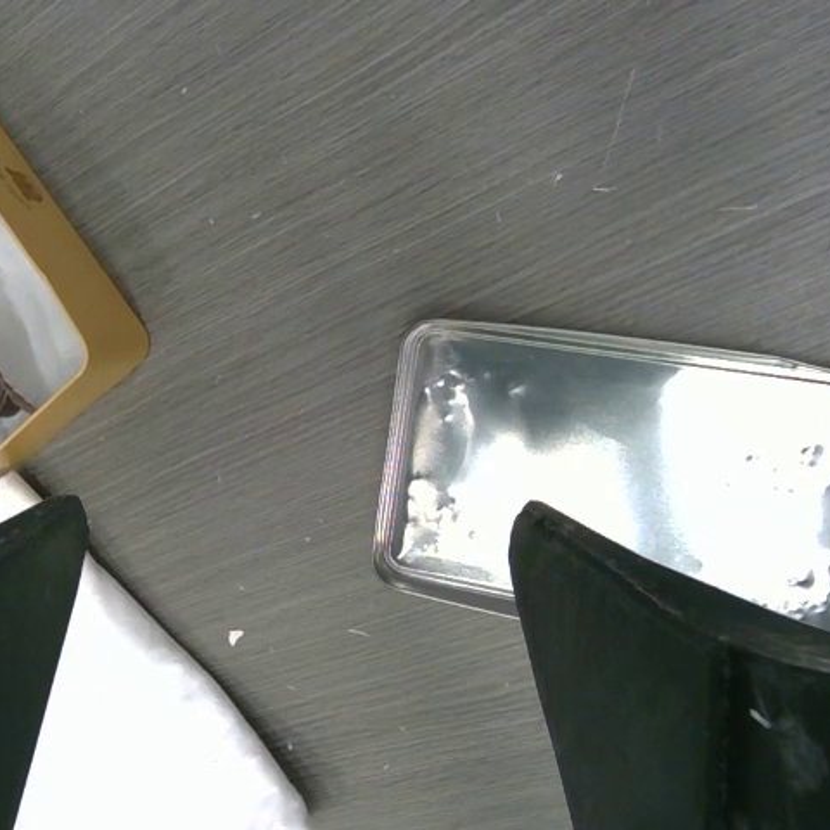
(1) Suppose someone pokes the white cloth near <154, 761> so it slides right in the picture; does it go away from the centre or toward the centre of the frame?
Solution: Toward the centre
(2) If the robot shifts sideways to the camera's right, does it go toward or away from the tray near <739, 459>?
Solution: Toward
